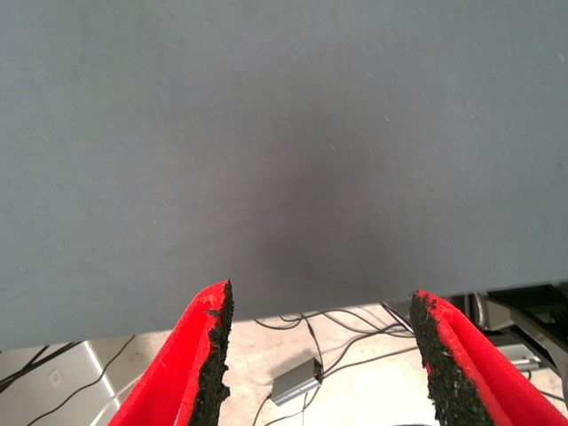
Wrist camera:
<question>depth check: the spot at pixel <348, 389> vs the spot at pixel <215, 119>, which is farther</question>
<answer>spot at pixel <348, 389></answer>
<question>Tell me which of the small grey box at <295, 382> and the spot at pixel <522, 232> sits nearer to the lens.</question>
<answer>spot at pixel <522, 232></answer>
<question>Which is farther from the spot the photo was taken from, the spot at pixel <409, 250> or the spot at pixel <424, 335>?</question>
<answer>spot at pixel <409, 250></answer>
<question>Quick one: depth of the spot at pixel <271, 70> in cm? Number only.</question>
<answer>16.8</answer>
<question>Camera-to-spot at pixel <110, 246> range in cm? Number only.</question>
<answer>20.9</answer>
